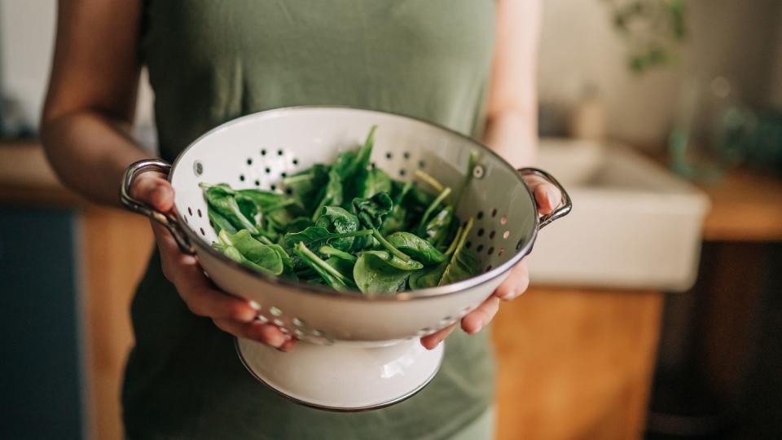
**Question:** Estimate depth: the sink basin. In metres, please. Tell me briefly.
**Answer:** Roughly 1.40 m from the viewpoint.

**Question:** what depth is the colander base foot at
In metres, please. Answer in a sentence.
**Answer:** It's 0.71 m away.

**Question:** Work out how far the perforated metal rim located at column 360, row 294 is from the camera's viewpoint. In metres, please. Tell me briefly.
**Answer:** 0.60 m.

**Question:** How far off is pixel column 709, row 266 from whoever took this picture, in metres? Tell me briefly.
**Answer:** Approximately 1.92 m.

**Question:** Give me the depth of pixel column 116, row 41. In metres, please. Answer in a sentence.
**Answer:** Its depth is about 0.84 m.

